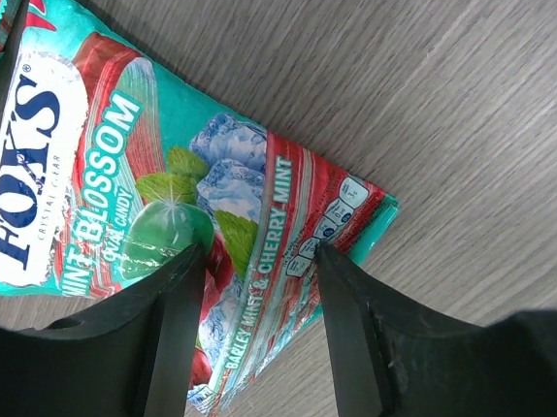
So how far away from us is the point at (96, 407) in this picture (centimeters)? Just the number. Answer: 6.1
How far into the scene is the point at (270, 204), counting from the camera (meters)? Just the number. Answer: 0.123
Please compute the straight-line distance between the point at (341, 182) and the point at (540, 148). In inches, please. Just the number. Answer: 2.5
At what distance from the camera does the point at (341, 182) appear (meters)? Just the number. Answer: 0.127
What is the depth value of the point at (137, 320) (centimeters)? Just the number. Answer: 7.5
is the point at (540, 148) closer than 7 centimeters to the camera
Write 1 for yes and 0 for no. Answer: 0
